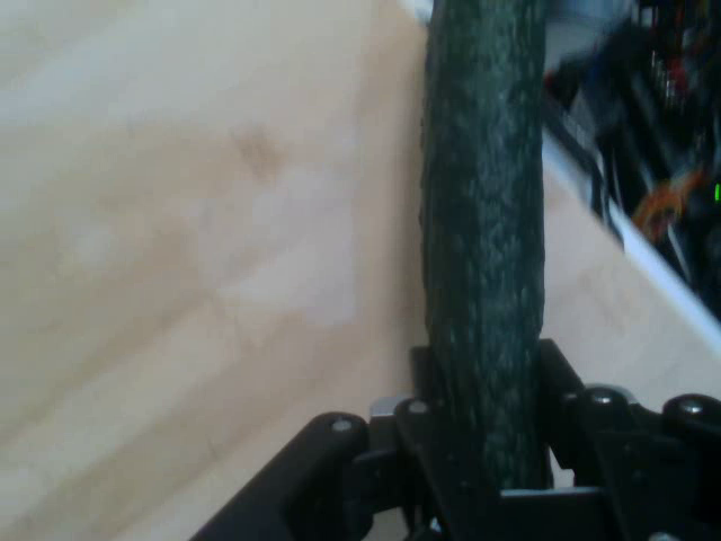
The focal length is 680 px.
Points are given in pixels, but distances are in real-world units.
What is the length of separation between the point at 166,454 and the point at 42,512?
4.2cm

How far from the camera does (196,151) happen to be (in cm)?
25.0

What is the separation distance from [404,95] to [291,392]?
0.12m

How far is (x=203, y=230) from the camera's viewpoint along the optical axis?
0.24 meters

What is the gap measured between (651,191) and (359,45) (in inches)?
15.66

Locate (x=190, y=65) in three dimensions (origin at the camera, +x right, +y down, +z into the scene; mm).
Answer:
(-64, -77, 259)

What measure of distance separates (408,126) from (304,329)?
3.30 inches

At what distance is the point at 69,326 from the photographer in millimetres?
235

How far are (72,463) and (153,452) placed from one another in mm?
26

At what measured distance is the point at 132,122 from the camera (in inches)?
10.00

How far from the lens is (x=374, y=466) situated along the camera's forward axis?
0.13 metres

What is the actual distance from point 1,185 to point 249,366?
114mm

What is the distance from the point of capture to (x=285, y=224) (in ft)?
0.80

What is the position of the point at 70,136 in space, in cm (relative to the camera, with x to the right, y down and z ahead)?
(-10.7, -4.9, 25.4)

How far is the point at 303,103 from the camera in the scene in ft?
0.84

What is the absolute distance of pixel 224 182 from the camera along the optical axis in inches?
9.72

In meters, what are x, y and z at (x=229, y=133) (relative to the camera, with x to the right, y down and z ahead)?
(-0.049, -0.050, 0.252)

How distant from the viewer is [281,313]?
23.4cm
